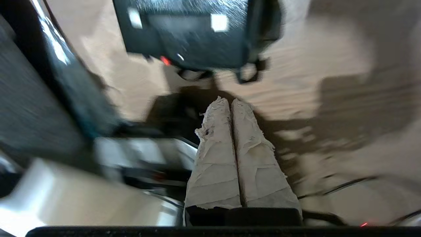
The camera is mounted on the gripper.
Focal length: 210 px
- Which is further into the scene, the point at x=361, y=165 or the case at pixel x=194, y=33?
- the point at x=361, y=165
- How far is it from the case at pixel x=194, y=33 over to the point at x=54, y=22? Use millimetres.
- 561 mm
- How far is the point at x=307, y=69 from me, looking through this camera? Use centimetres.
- 52.1 cm
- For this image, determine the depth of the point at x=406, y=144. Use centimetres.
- 55.7 cm
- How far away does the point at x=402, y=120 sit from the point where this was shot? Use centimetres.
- 52.1 cm
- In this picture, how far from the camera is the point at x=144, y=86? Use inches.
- 28.7 in
